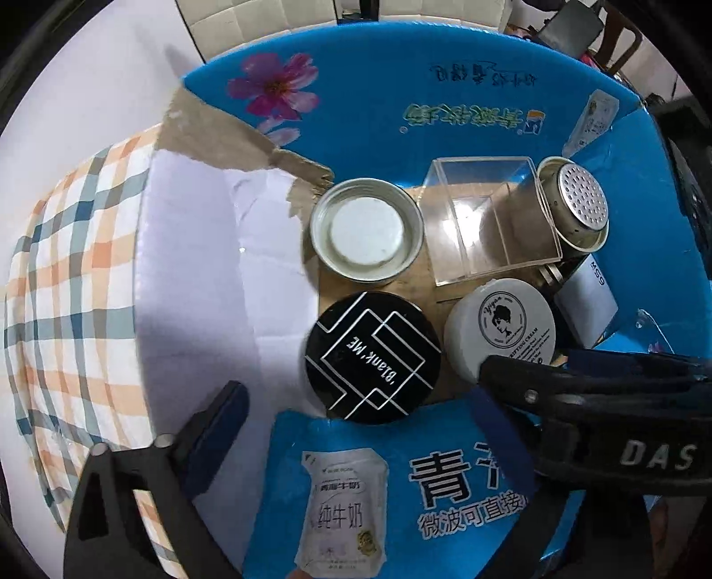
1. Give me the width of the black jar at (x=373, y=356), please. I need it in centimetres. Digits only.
7.2
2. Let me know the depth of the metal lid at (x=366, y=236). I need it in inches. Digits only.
5.9
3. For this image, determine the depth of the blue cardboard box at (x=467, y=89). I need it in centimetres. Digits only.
11.0
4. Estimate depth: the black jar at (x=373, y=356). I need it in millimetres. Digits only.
139
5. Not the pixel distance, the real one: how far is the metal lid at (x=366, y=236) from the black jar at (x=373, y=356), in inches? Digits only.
2.6
